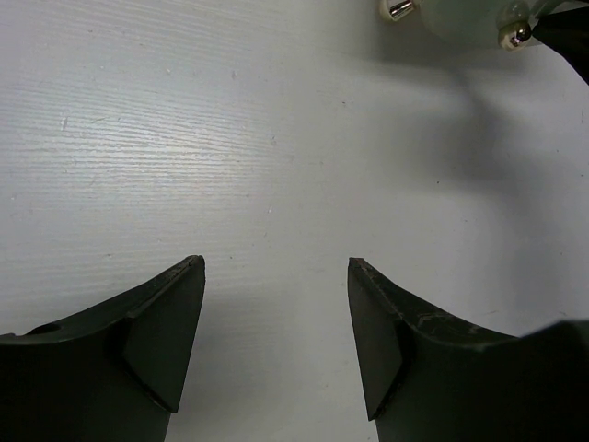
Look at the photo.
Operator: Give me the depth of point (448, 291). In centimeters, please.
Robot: I'd estimate 33.1 cm.
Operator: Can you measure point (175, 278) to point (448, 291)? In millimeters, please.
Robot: approx 287 mm
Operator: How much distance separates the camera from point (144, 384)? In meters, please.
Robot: About 0.089 m from the camera.
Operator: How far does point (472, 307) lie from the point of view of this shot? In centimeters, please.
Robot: I'd say 34.3 cm.
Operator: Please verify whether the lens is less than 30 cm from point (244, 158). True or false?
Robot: True
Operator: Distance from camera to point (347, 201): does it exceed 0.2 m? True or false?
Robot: True
